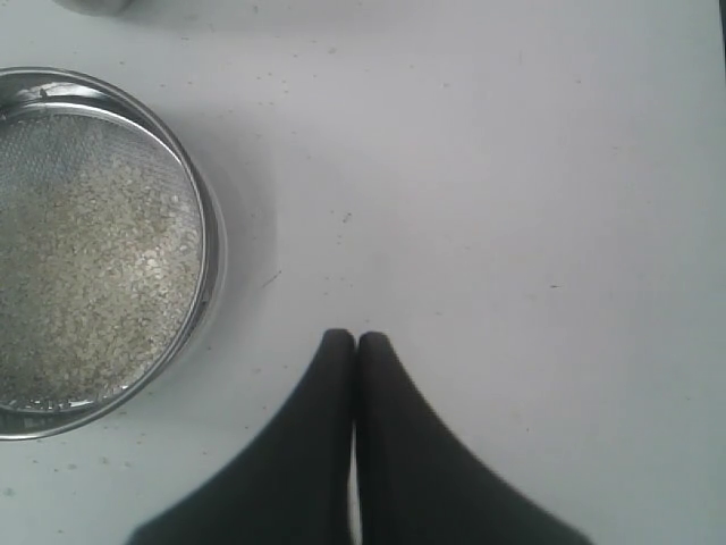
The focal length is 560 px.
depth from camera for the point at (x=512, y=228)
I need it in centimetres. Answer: 38.0 centimetres.
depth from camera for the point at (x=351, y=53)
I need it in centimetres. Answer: 40.2 centimetres.
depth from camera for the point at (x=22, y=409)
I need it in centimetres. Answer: 35.8 centimetres.
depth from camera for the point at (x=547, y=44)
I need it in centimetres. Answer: 40.1 centimetres.
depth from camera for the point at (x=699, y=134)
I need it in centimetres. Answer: 38.9 centimetres.
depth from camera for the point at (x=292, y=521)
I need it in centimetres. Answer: 6.0 centimetres.
